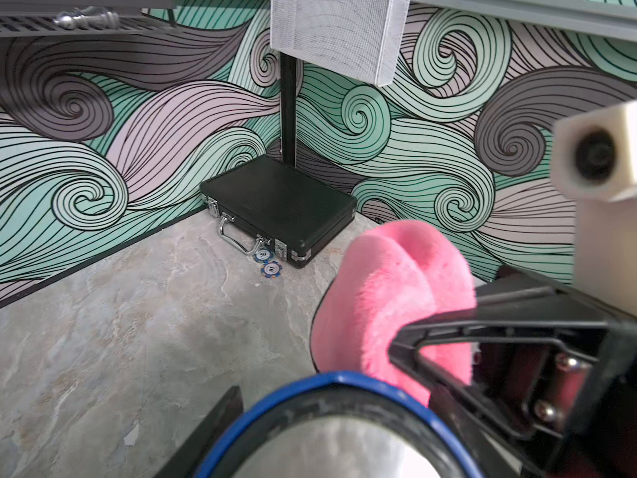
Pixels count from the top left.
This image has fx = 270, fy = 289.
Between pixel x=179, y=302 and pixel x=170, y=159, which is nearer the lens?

pixel x=179, y=302

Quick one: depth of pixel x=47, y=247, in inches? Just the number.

19.6

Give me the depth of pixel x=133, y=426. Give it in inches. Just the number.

13.4

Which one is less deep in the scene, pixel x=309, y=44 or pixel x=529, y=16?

pixel x=529, y=16

